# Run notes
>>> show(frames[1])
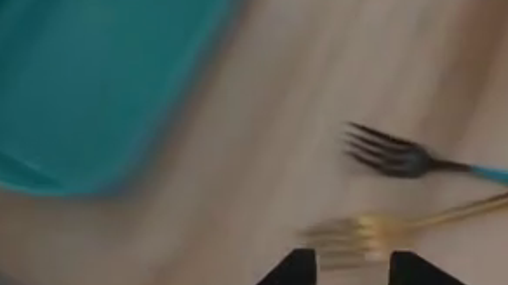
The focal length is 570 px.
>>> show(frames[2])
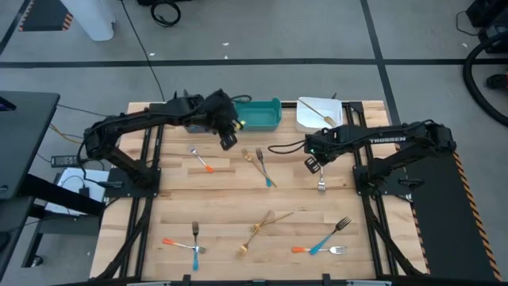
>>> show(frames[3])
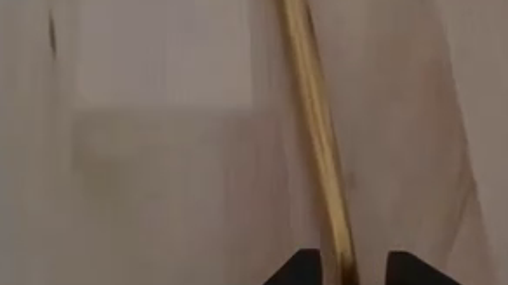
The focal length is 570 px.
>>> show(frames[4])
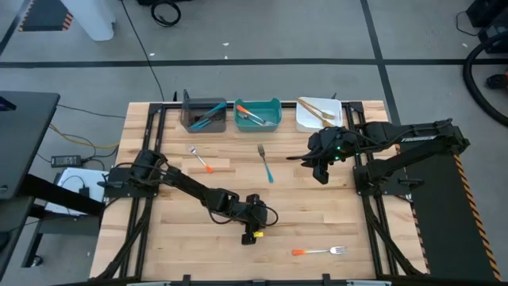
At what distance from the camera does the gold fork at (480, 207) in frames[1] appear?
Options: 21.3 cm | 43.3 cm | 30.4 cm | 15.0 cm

30.4 cm

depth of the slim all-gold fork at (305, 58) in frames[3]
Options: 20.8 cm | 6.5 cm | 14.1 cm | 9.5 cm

14.1 cm

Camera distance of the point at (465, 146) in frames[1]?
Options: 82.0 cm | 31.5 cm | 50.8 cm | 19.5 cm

31.5 cm

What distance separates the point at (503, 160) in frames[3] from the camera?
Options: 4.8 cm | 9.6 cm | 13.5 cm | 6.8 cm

13.5 cm

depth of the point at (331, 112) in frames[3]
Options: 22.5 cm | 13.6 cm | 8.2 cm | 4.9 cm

13.6 cm

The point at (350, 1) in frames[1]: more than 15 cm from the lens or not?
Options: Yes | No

Yes

